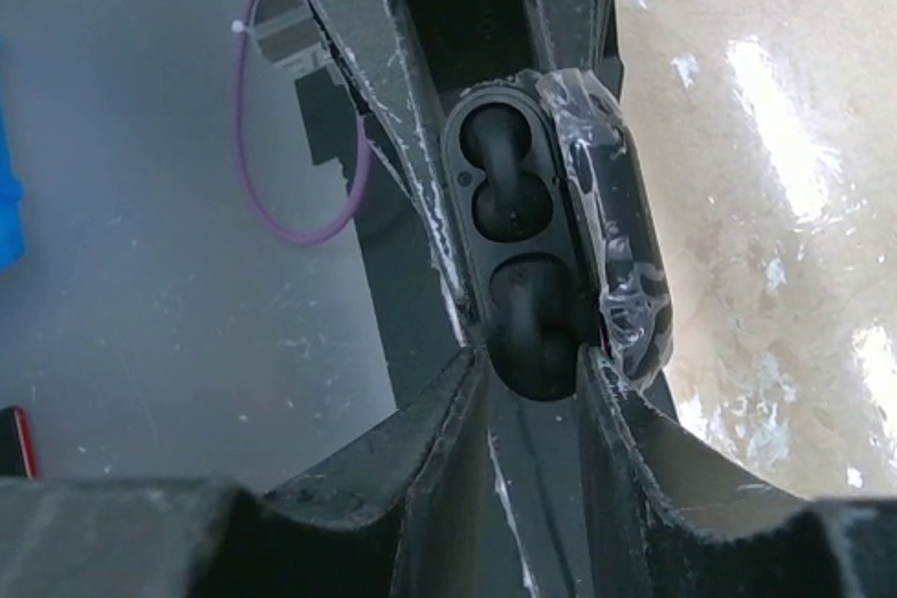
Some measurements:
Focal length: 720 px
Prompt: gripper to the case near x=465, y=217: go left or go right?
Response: Left

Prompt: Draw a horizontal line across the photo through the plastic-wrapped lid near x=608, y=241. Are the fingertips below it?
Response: Yes

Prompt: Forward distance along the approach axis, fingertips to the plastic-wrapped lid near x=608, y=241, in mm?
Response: 7 mm

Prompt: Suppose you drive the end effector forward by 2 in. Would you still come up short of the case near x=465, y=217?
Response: No

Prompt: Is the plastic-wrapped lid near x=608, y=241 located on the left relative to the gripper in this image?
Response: No

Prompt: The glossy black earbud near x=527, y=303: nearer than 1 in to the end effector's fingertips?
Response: Yes

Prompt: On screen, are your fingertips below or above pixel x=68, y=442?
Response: Above

